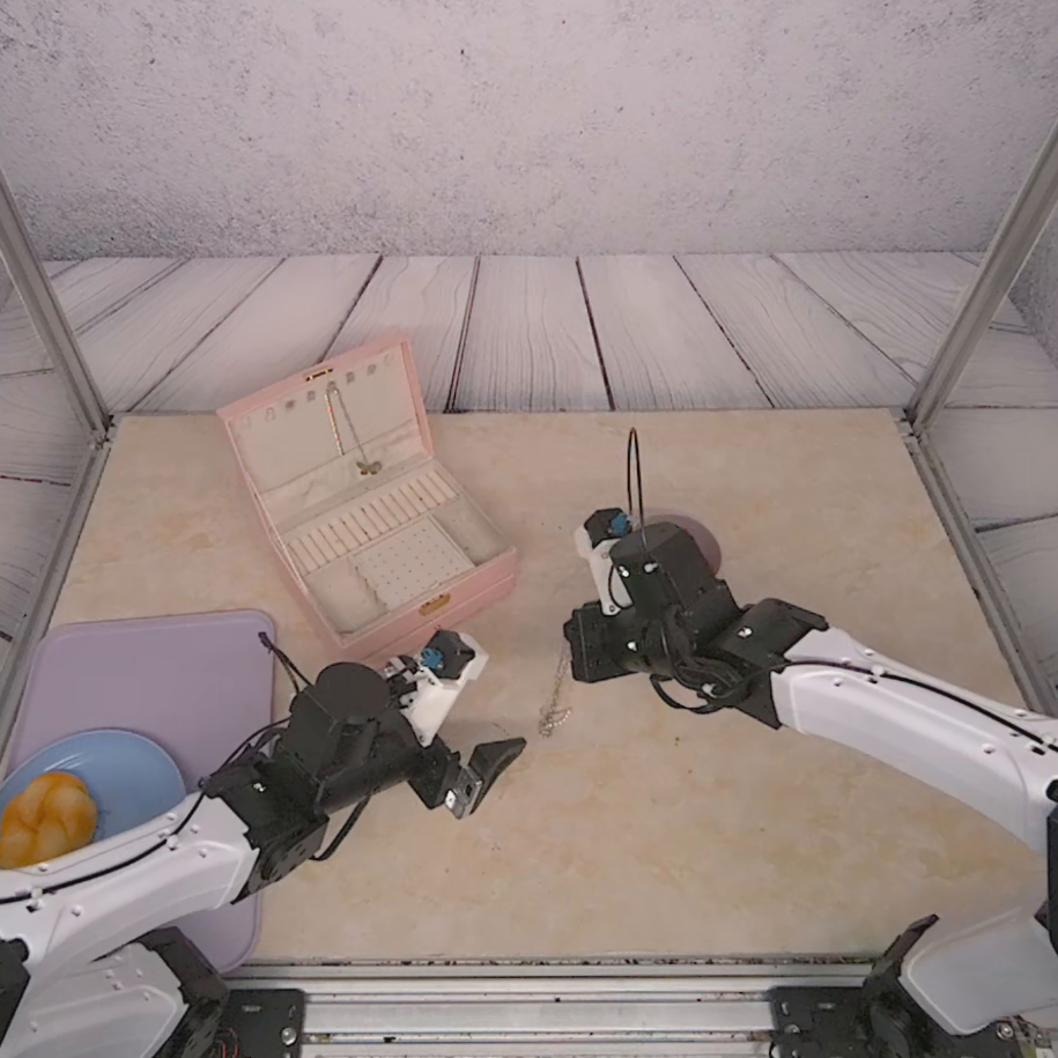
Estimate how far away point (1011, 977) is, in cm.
54.7
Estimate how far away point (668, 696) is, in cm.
74.1
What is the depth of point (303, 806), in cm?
65.0
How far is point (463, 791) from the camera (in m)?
0.726
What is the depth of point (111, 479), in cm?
118.0
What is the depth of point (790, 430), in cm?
122.6
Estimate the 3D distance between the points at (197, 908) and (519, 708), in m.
0.448
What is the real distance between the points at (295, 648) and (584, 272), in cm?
57.7
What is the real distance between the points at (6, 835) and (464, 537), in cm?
55.6
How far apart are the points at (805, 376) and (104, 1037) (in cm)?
109.5
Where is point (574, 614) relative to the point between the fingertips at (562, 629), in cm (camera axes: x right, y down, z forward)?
-0.2, -3.1, -10.3
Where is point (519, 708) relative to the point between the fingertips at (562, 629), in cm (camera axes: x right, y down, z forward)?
-3.6, 10.0, 8.7
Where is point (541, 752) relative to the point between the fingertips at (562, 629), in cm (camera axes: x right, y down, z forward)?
-1.5, 13.8, 5.6
